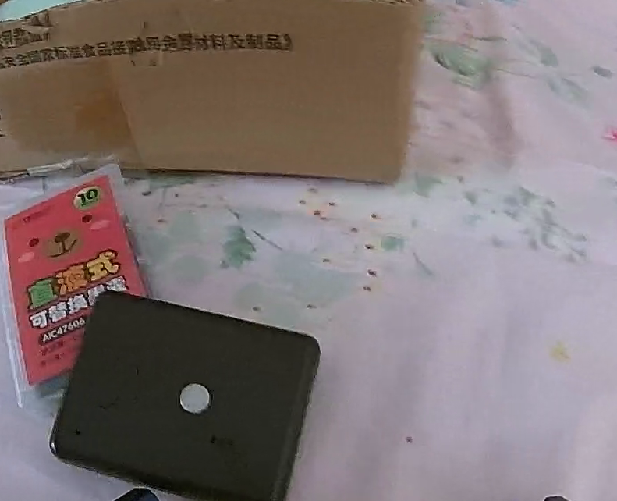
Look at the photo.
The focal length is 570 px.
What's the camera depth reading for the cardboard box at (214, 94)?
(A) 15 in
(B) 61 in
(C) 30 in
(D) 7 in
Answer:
(D)
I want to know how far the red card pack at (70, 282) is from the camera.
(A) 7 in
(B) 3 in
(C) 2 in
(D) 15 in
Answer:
(A)
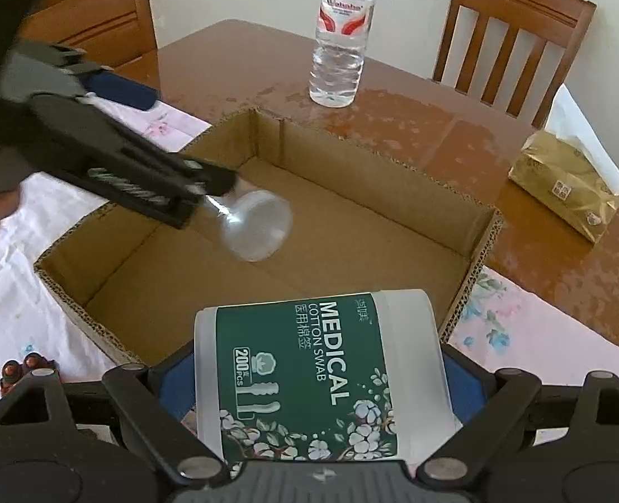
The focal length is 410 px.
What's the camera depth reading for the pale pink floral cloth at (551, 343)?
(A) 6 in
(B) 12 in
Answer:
(B)
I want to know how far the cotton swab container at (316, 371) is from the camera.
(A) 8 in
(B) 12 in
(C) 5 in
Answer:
(C)
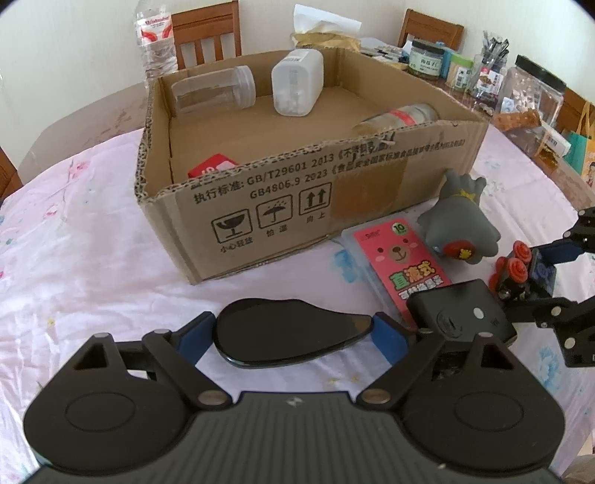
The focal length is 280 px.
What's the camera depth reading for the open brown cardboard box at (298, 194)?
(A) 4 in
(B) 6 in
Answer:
(B)
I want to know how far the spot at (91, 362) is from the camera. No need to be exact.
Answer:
3 in.
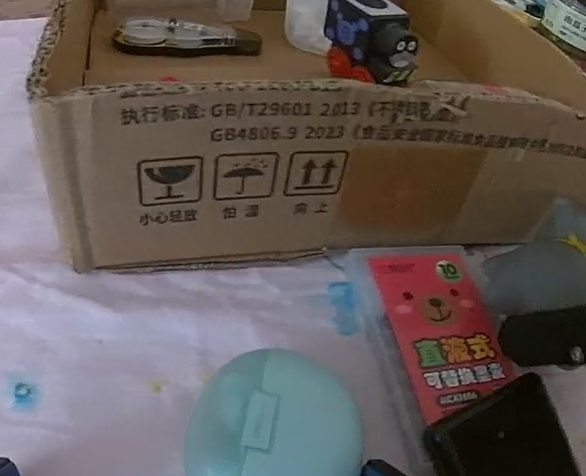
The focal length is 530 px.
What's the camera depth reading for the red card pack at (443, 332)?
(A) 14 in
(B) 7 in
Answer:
(B)
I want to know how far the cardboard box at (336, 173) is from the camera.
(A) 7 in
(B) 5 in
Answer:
(A)
